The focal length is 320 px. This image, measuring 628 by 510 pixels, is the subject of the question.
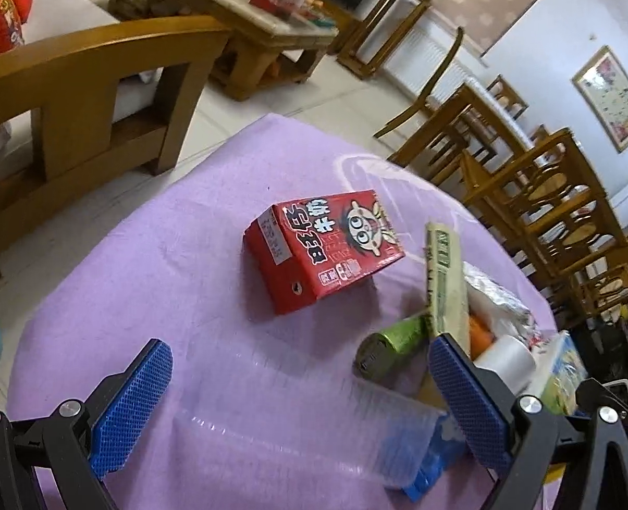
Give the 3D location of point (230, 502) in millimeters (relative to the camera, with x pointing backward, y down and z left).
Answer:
(-99, 100, 33)

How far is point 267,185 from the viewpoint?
0.20 meters

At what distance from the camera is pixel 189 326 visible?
0.425ft

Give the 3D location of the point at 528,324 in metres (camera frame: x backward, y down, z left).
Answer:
(-0.210, 0.055, -0.170)

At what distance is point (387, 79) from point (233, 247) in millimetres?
3565

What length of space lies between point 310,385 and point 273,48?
1593 millimetres

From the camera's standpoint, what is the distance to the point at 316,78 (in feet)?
7.25

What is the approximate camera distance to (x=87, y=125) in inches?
22.07

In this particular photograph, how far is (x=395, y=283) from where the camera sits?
0.22 meters

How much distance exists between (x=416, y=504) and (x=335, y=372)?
3.91 inches

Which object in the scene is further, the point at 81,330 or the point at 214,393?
the point at 214,393

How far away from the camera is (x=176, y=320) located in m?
0.13

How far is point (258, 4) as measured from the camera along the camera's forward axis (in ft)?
4.15

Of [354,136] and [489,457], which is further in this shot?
[354,136]

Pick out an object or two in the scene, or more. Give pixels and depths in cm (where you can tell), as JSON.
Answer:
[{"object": "wooden-framed sofa", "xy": [47, 75]}, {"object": "wooden coffee table", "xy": [250, 26], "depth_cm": 120.8}]

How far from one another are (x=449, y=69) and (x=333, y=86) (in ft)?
4.64

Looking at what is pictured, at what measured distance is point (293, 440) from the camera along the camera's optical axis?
0.422 ft

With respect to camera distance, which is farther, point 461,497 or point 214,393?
point 461,497
